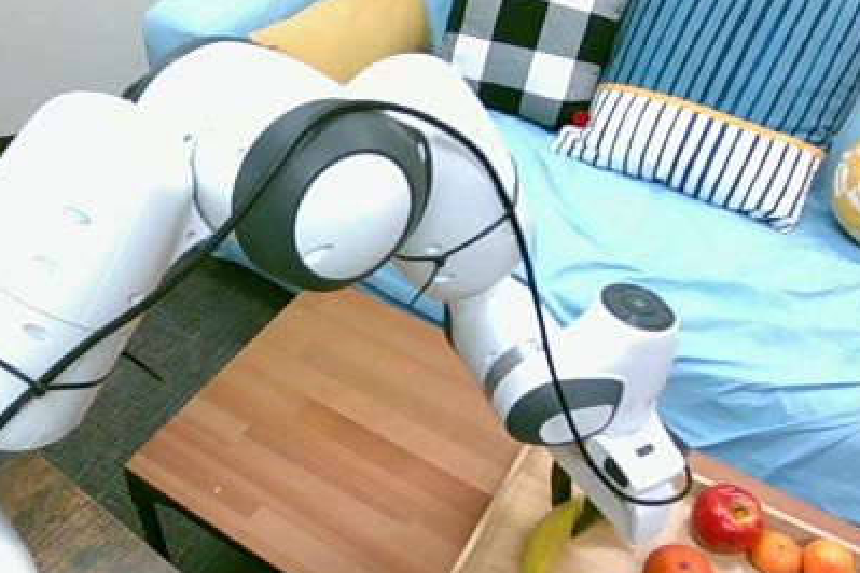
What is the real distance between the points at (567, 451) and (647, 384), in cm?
17.3
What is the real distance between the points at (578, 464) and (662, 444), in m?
0.108
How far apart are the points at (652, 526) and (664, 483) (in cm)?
5.0
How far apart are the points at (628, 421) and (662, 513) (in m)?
0.110
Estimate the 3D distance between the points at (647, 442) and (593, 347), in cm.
14.7
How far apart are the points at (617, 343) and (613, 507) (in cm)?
22.4
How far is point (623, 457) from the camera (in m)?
0.842
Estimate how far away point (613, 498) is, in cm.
89.9
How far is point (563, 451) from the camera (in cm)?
95.9
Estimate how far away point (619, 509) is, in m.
0.894
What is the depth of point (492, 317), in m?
0.826
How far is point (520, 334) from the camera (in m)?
0.804
